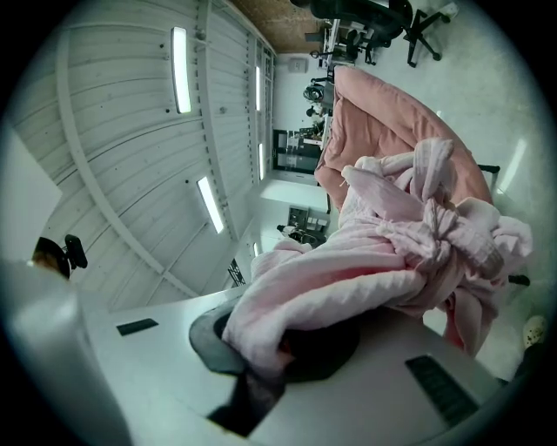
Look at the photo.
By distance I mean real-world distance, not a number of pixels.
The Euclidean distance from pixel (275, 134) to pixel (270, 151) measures 0.7m.
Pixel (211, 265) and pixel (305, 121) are 5.5m apart.
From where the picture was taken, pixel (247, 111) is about 3.2m away.
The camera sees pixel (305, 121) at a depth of 4.0m.
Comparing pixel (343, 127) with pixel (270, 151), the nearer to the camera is pixel (343, 127).
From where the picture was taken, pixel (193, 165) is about 2.1m away.
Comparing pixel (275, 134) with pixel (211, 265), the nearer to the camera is pixel (211, 265).
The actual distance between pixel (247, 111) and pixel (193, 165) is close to 2.6m.
